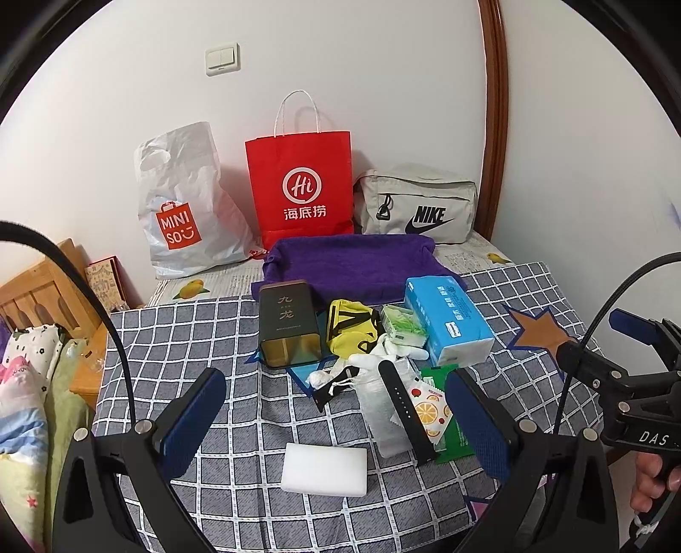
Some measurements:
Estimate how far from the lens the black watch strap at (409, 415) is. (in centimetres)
The black watch strap at (409, 415) sits about 27.0 centimetres away.
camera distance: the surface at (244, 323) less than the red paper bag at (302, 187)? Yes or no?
Yes
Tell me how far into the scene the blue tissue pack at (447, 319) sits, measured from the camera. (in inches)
Estimated at 13.3 inches.
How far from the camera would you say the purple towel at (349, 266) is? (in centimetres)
I'd say 55.0 centimetres.
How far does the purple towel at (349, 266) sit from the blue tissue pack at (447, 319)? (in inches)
Estimated: 10.4 inches.
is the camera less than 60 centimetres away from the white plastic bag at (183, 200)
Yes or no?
Yes
